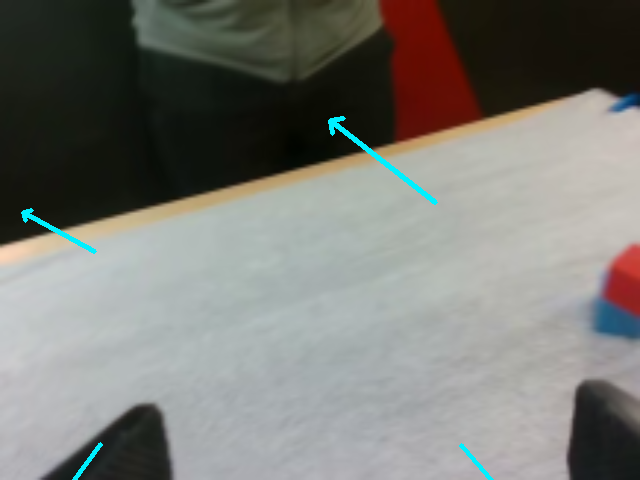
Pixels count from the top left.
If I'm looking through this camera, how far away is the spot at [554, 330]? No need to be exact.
around 42 cm
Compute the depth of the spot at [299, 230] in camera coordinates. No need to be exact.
around 57 cm
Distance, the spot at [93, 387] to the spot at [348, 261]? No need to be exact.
around 22 cm
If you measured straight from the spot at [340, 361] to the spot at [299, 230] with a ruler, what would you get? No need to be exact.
around 17 cm
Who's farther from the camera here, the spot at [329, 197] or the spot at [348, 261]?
the spot at [329, 197]
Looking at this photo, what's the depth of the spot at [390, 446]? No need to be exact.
around 37 cm
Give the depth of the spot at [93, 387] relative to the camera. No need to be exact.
around 44 cm
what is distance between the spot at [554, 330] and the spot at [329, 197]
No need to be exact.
around 26 cm
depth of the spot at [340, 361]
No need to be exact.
around 43 cm
